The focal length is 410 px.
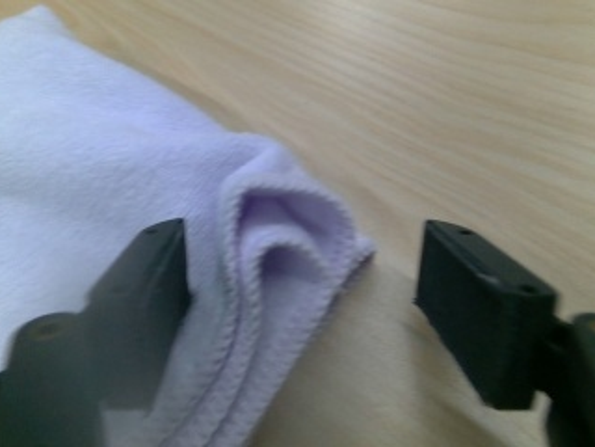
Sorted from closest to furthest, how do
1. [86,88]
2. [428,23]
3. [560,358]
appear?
[560,358], [86,88], [428,23]

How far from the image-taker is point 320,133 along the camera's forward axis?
154mm

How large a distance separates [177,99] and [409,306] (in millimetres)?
113

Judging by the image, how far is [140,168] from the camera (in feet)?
0.378

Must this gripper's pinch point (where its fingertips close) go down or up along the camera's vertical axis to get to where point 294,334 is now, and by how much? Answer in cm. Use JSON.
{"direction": "down", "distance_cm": 2.0}

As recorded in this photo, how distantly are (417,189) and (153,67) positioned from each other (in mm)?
132

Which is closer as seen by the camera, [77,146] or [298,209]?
[298,209]

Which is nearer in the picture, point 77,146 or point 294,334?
point 294,334

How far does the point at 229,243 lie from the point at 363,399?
0.056 m

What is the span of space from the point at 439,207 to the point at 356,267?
3.5cm

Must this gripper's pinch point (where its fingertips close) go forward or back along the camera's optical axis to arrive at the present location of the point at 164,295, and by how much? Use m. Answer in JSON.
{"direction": "back", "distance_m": 0.036}

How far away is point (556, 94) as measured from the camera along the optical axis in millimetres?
149

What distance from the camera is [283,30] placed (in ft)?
0.608

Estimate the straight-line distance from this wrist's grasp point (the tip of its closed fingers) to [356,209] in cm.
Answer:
3.2

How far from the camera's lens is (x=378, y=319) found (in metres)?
0.119

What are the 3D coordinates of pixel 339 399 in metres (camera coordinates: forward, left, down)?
(0.110, -0.011, 0.047)

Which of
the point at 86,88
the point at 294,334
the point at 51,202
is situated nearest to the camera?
the point at 294,334

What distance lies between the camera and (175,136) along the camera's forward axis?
124 millimetres

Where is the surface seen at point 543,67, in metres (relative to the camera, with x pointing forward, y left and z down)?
(0.156, -0.091, -0.058)

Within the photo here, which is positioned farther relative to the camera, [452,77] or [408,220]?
[452,77]

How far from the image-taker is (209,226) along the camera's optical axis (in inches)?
4.22

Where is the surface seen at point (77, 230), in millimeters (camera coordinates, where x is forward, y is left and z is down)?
(116, 66, 2)

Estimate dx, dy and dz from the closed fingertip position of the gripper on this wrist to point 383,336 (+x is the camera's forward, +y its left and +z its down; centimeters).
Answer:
(0.4, -2.4, 2.5)

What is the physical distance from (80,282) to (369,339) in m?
0.083

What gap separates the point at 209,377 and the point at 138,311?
3.2cm

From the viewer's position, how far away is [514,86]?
15.3cm

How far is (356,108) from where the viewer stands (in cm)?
15.7
